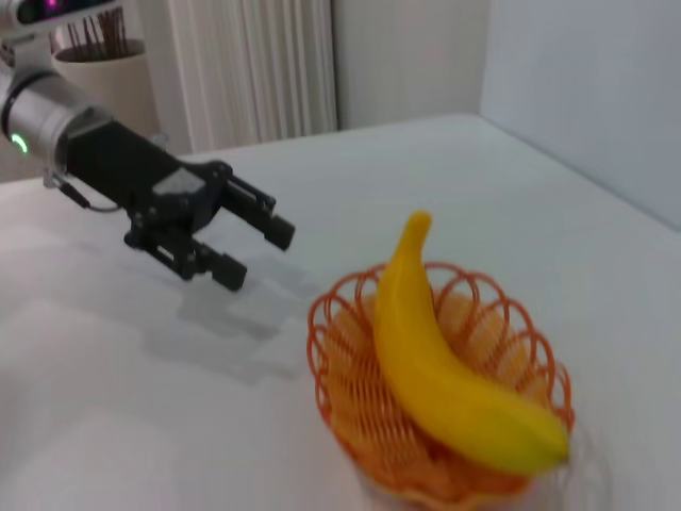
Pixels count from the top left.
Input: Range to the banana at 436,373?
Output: Approx. 31.0 cm
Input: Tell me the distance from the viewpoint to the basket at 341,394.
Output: Approx. 34.5 cm
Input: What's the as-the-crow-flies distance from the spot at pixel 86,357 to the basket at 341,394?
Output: Approx. 18.5 cm
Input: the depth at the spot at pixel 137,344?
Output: Approx. 43.3 cm
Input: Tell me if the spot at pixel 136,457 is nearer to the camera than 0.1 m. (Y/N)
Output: N
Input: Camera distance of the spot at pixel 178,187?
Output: Approx. 41.6 cm
